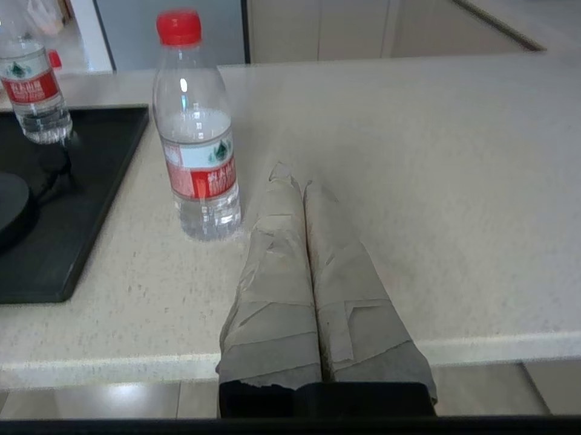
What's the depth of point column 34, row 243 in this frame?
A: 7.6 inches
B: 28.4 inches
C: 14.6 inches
C
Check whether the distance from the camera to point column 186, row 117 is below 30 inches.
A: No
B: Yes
B
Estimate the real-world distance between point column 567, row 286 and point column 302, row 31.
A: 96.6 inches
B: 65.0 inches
B
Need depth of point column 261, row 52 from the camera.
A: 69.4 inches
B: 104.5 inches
A
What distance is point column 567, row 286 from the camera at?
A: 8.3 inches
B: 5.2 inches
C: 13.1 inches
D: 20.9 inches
C
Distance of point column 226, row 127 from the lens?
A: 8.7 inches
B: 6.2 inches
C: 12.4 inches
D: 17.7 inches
C
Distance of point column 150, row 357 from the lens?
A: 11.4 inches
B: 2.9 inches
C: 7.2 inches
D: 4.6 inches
A
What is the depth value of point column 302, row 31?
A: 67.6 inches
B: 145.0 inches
A
